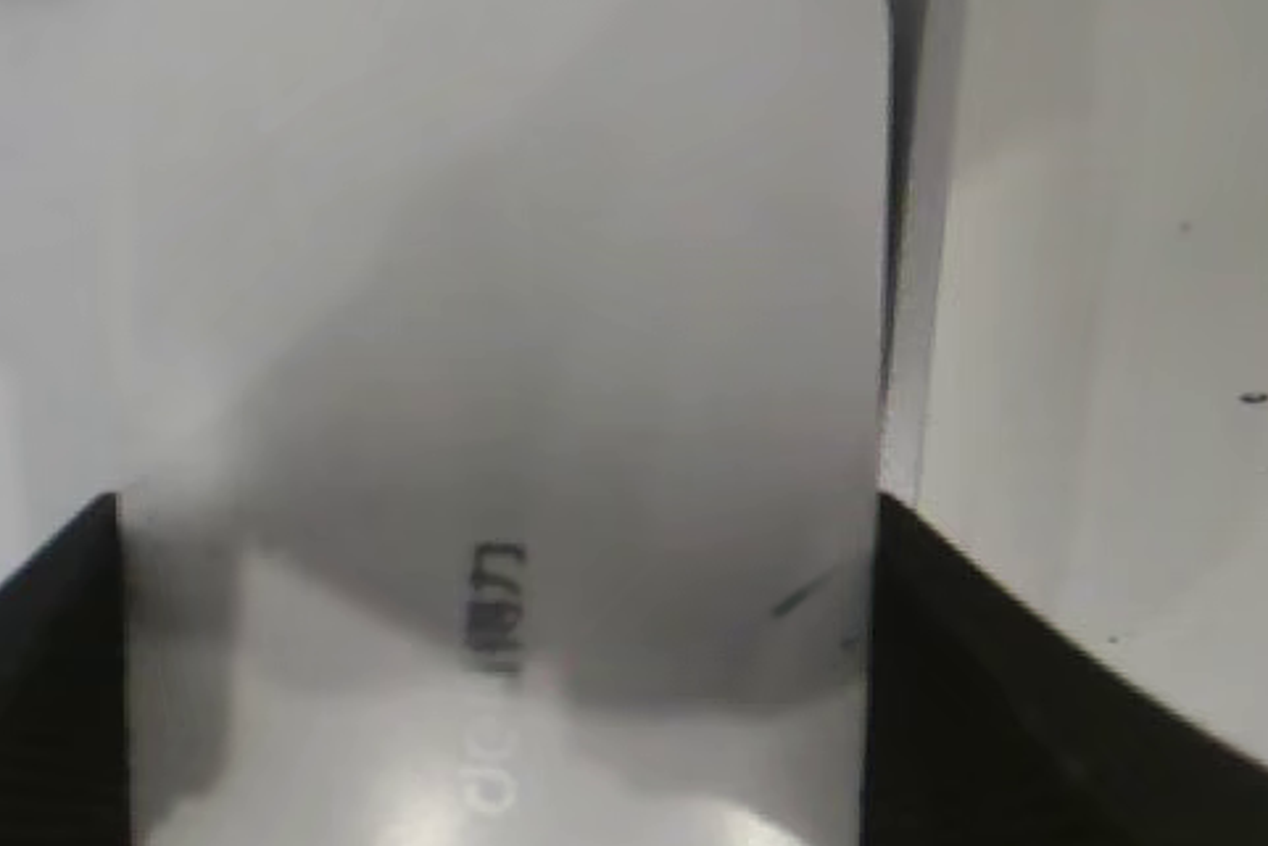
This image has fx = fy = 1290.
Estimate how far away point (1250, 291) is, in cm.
16.1
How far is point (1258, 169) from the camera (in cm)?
15.8
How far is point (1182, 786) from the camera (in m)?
0.073
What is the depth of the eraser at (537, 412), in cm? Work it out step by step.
Physical span ≈ 6.0 cm
Opposite edges: (134, 411), (875, 413)
Span in pixels = √((875 − 134)² + (413 − 411)²) = 741 px
Distance from the camera = focal length × physical span / span in pixels = 1290 × 6.0 / 741 = 10.4 cm
